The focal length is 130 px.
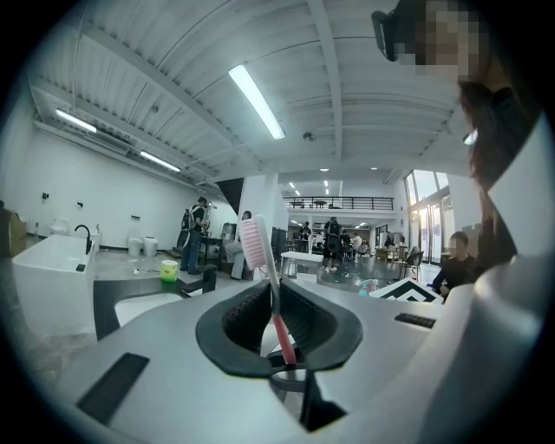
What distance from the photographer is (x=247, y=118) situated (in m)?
1.803

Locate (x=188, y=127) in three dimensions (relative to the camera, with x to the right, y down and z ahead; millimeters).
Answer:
(-1663, -1742, 1909)

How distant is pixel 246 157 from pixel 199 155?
1.408m

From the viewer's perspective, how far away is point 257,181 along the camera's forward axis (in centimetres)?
352.5

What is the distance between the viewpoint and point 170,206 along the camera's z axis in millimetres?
3756

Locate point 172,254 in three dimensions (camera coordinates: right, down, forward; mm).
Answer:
(-3176, 1115, 3305)

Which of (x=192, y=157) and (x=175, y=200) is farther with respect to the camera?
(x=175, y=200)

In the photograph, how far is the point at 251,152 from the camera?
275.6cm

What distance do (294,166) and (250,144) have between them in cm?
107.3

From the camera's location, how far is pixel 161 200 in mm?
3466

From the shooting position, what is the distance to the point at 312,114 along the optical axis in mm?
1590

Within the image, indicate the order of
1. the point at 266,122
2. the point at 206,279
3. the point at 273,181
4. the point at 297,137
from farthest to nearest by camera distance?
the point at 273,181, the point at 297,137, the point at 266,122, the point at 206,279

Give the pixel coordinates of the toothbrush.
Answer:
[276, 303]

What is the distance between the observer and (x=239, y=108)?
5.254 ft

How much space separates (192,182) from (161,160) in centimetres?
181.3

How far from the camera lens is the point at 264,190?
2992 mm

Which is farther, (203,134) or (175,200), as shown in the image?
(175,200)

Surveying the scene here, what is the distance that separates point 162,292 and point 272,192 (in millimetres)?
2706
